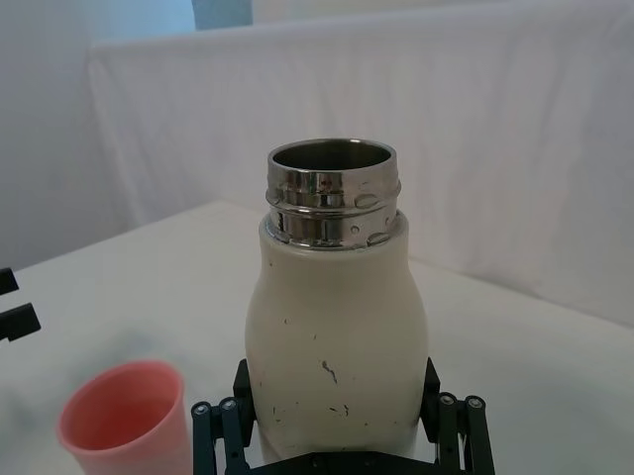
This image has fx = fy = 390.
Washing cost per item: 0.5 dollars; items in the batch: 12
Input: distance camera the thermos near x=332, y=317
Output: 0.118 meters
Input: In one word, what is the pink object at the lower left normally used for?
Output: Drinking
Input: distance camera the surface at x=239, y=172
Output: 0.686 meters
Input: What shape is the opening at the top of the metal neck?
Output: The opening is round.
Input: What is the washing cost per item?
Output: 0.5 dollars
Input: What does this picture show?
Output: A robot gripper is around an open, scuffed cream-coloured bottle with a shiny metal neck, next to a pink cup on a white table.
